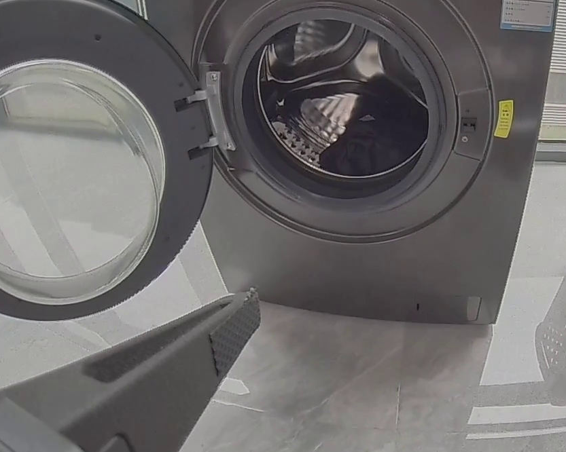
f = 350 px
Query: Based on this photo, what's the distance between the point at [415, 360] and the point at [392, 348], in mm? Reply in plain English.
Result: A straight line from the point at [415, 360] to the point at [392, 348] would be 53mm long.
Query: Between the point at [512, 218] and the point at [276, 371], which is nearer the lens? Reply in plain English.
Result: For the point at [276, 371] versus the point at [512, 218], closer to the camera is the point at [512, 218].
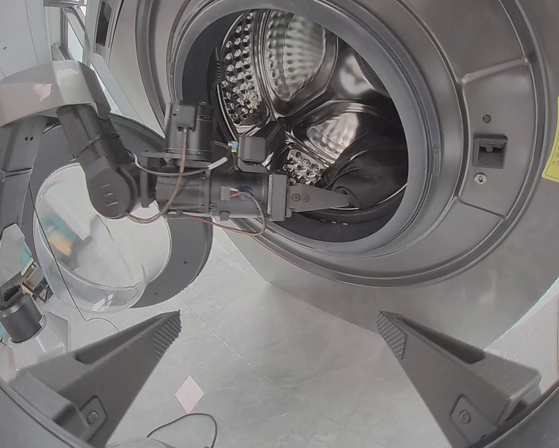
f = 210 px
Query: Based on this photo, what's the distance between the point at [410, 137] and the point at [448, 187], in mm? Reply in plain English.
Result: A straight line from the point at [410, 137] to the point at [448, 187] would be 49mm long.
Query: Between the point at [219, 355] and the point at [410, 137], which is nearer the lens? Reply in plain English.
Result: For the point at [410, 137] versus the point at [219, 355], closer to the camera is the point at [410, 137].
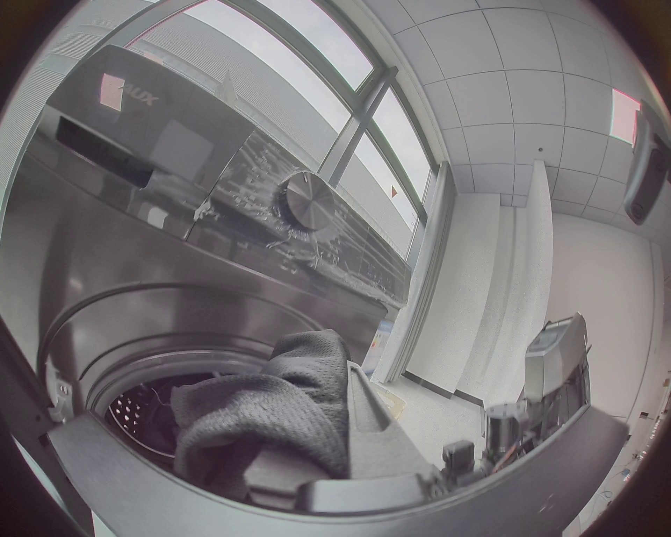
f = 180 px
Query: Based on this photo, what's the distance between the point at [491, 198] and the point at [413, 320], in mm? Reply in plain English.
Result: A straight line from the point at [491, 198] to the point at [413, 320] would be 2157mm long.
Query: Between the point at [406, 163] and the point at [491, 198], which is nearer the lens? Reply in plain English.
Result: For the point at [491, 198] versus the point at [406, 163], closer to the camera is the point at [406, 163].
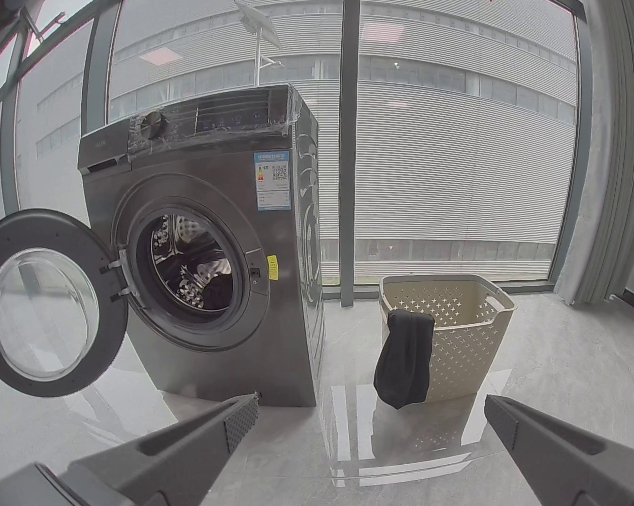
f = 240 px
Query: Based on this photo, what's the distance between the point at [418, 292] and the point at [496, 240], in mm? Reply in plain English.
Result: A straight line from the point at [418, 292] to the point at [496, 240] would be 895mm long.
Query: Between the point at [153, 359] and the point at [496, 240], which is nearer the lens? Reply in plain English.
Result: For the point at [496, 240] versus the point at [153, 359], closer to the camera is the point at [153, 359].
